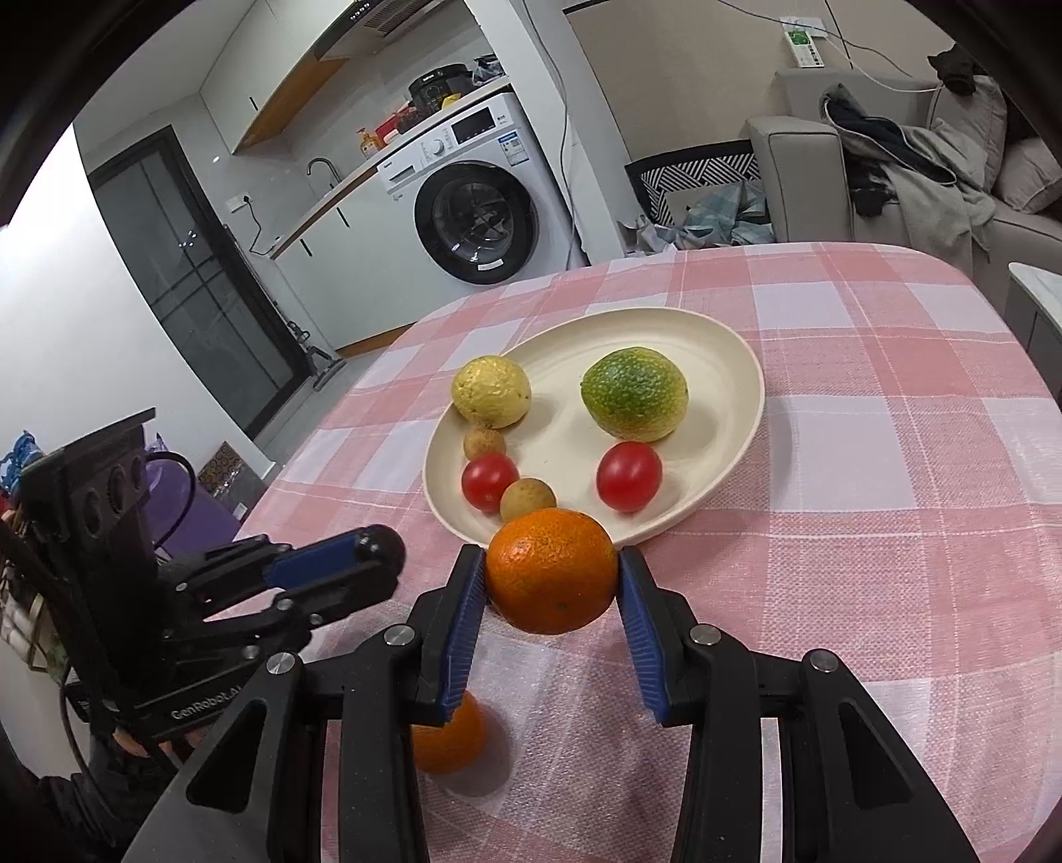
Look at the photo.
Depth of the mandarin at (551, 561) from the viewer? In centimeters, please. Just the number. 10.5
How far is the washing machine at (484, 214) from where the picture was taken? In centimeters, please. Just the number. 134.9
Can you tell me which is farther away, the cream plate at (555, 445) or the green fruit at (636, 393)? cream plate
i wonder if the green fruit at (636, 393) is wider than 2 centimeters yep
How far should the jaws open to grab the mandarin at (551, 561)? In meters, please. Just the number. 0.037
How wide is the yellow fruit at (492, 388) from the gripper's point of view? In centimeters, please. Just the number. 4.8
